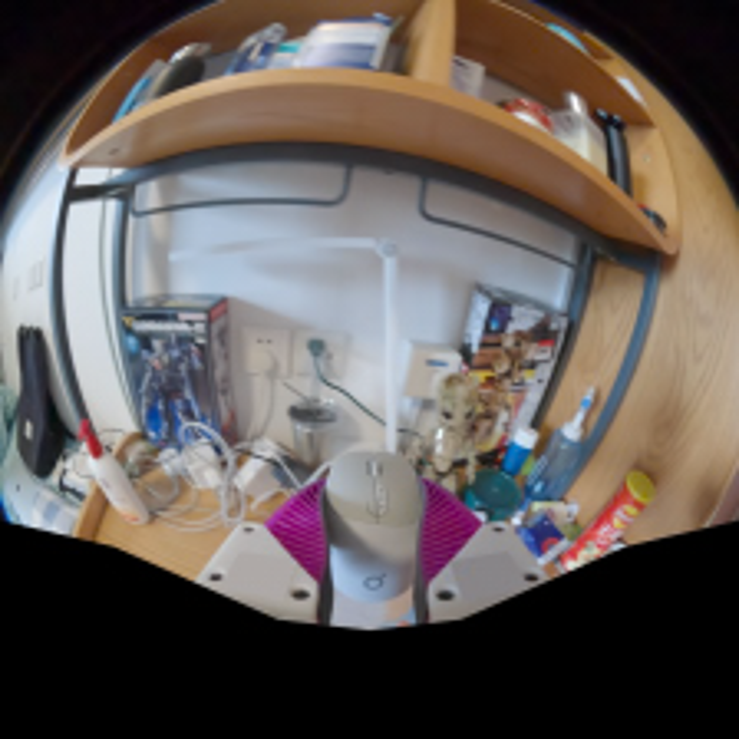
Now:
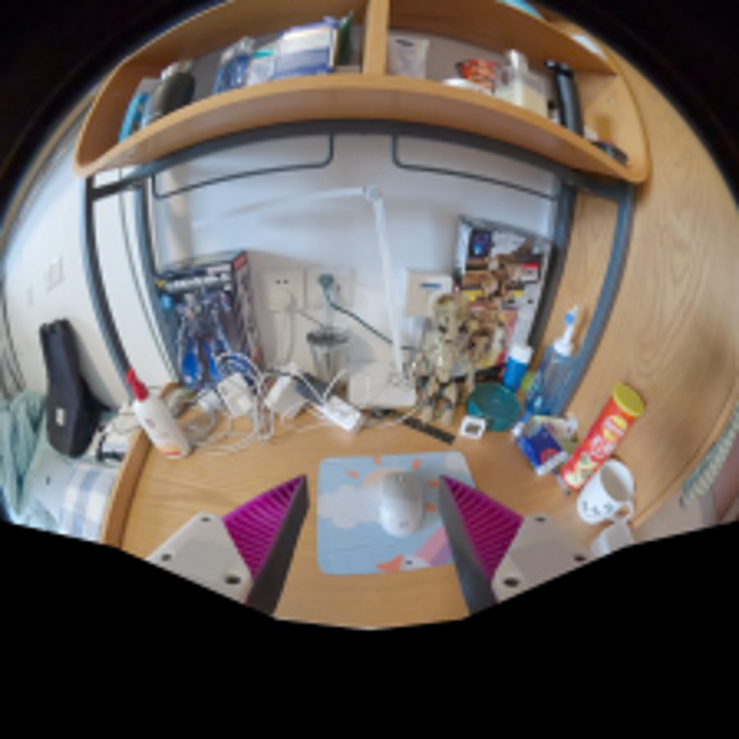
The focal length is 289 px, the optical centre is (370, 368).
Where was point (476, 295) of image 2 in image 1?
[486, 375]
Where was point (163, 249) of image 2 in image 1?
[136, 277]
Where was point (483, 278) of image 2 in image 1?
[495, 357]
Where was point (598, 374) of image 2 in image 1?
[606, 457]
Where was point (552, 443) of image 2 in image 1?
[554, 531]
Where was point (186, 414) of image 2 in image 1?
[147, 474]
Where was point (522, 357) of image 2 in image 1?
[528, 443]
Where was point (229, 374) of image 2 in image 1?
[196, 440]
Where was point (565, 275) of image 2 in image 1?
[576, 352]
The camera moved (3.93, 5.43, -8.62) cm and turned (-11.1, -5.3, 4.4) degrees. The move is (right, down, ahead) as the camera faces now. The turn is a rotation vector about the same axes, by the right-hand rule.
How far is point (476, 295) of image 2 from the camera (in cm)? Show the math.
Match in image 1: (486, 375)
Lens distortion: too large to triangulate
Estimated depth ≈ 58.5 cm
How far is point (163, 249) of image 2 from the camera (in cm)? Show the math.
Match in image 1: (136, 277)
Lens distortion: too large to triangulate
Estimated depth ≈ 52.0 cm
